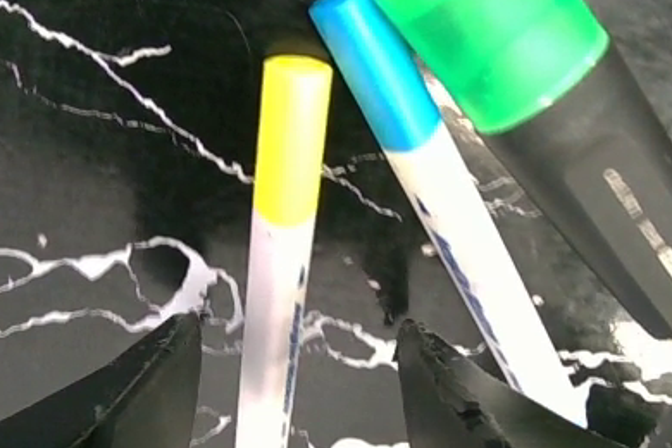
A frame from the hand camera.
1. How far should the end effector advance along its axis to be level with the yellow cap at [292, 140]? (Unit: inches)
approx. 0.5 inches
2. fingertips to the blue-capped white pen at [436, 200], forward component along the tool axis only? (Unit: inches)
approx. 0.4 inches
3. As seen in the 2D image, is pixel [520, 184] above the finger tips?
yes
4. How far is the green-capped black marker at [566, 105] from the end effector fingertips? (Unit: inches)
approx. 2.8 inches
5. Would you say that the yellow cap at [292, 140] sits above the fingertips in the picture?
yes
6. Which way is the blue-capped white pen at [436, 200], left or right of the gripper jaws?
right
